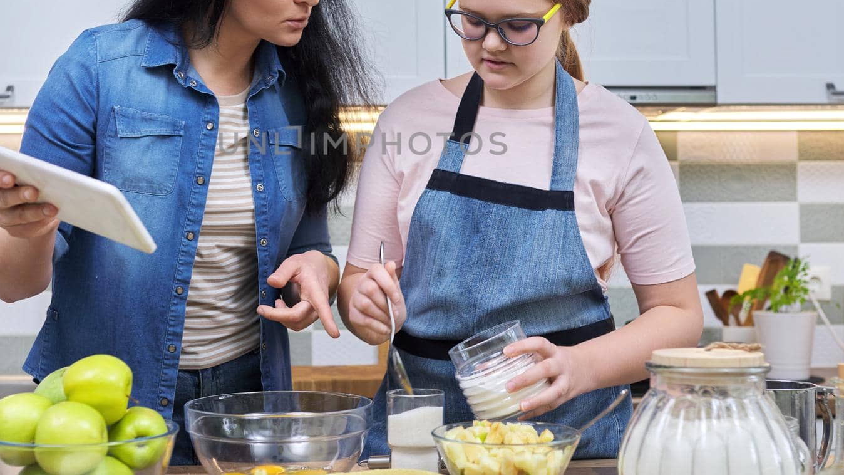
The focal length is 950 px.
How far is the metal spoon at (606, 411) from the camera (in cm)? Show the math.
Edges: (580, 433), (629, 390)
Actual size parallel to the image plane: about 6.3 cm
Apparent size = sqrt((629 - 580)^2 + (433 - 390)^2) = 65 px
Distance = focal length * actual size / apparent size = 950 * 6.3 / 65 = 92.1 cm
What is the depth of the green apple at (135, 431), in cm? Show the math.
Edges: (138, 406), (138, 469)
Actual size parallel to the image plane: about 5.6 cm
Apparent size = 469 - 406 = 63 px
Distance = focal length * actual size / apparent size = 950 * 5.6 / 63 = 84.4 cm
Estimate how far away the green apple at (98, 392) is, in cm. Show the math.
Edges: (108, 355), (108, 426)
Actual size parallel to the image plane: about 6.4 cm
Apparent size = 426 - 355 = 71 px
Distance = focal length * actual size / apparent size = 950 * 6.4 / 71 = 85.6 cm
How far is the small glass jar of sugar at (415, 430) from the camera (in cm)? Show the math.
Edges: (416, 388), (416, 469)
Actual size parallel to the image plane: about 8.3 cm
Apparent size = 469 - 388 = 81 px
Distance = focal length * actual size / apparent size = 950 * 8.3 / 81 = 97.3 cm
